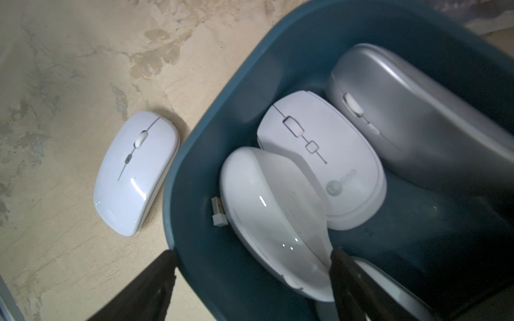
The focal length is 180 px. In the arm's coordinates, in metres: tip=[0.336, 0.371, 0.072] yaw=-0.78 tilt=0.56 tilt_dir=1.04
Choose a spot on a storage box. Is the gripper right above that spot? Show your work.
Storage box: at (200, 138)
Spot straight below the gripper: (257, 253)
Error right in the picture: about -0.029 m
Error up in the picture: about 0.061 m
Picture right, in the arm's axes = (cos(yaw), sin(yaw)) = (cos(-0.78), sin(-0.78)) = (0.711, -0.703)
Picture up, in the arm's axes = (-sin(yaw), cos(yaw)) = (0.703, 0.711)
Move = error right * picture right + error up * picture up = -0.029 * (0.711, -0.703) + 0.061 * (0.703, 0.711) = (0.022, 0.064) m
Goal = tip + move = (0.336, 0.371) + (0.022, 0.064) = (0.358, 0.435) m
Distance to move = sqrt(0.022^2 + 0.064^2) = 0.068 m
Lined up (within 0.02 m)? 0.068 >= 0.02, so no
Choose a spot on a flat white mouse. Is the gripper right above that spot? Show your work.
Flat white mouse: at (322, 155)
Spot straight below the gripper: (257, 253)
Error right in the picture: about 0.039 m
Error up in the picture: about 0.054 m
Picture right, in the arm's axes = (cos(yaw), sin(yaw)) = (cos(-0.78), sin(-0.78)) = (0.711, -0.703)
Picture up, in the arm's axes = (-sin(yaw), cos(yaw)) = (0.703, 0.711)
Move = error right * picture right + error up * picture up = 0.039 * (0.711, -0.703) + 0.054 * (0.703, 0.711) = (0.066, 0.011) m
Goal = tip + move = (0.336, 0.371) + (0.066, 0.011) = (0.402, 0.382) m
Distance to move = sqrt(0.066^2 + 0.011^2) = 0.067 m
Lined up (within 0.02 m)? 0.067 >= 0.02, so no
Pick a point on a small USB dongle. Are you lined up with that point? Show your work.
Small USB dongle: at (218, 212)
Spot straight below the gripper: (257, 253)
Error right in the picture: about -0.030 m
Error up in the picture: about 0.019 m
Picture right, in the arm's axes = (cos(yaw), sin(yaw)) = (cos(-0.78), sin(-0.78)) = (0.711, -0.703)
Picture up, in the arm's axes = (-sin(yaw), cos(yaw)) = (0.703, 0.711)
Move = error right * picture right + error up * picture up = -0.030 * (0.711, -0.703) + 0.019 * (0.703, 0.711) = (-0.008, 0.035) m
Goal = tip + move = (0.336, 0.371) + (-0.008, 0.035) = (0.328, 0.406) m
Distance to move = sqrt((-0.008)^2 + 0.035^2) = 0.036 m
Lined up (within 0.02 m)? 0.036 >= 0.02, so no
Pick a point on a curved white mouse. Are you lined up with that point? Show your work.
Curved white mouse: at (272, 211)
Spot straight below the gripper: (257, 253)
Error right in the picture: about 0.009 m
Error up in the picture: about 0.024 m
Picture right, in the arm's axes = (cos(yaw), sin(yaw)) = (cos(-0.78), sin(-0.78)) = (0.711, -0.703)
Picture up, in the arm's axes = (-sin(yaw), cos(yaw)) = (0.703, 0.711)
Move = error right * picture right + error up * picture up = 0.009 * (0.711, -0.703) + 0.024 * (0.703, 0.711) = (0.023, 0.011) m
Goal = tip + move = (0.336, 0.371) + (0.023, 0.011) = (0.359, 0.382) m
Distance to move = sqrt(0.023^2 + 0.011^2) = 0.025 m
Lined up (within 0.02 m)? 0.025 >= 0.02, so no
